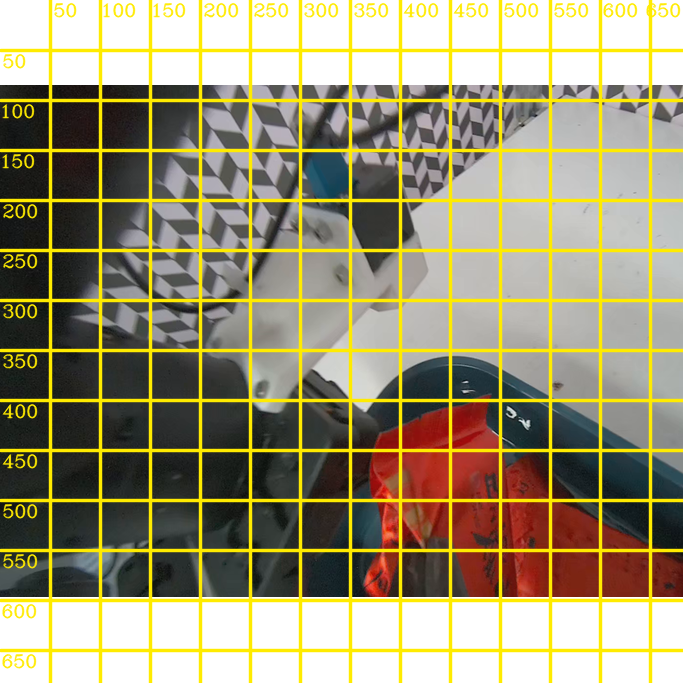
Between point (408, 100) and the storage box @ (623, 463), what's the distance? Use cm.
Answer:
50.9cm
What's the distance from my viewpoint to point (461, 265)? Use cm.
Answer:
37.5cm
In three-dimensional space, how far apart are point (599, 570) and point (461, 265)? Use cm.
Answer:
30.2cm
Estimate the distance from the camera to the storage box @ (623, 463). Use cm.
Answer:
13.2cm
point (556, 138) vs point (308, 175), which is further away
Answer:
point (556, 138)
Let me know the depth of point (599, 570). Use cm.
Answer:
14.5cm
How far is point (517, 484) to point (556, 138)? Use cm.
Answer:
47.8cm
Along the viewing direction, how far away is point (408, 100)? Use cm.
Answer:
47.6cm
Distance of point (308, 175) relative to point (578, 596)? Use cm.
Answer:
22.0cm
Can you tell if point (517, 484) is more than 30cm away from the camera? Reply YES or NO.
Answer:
NO
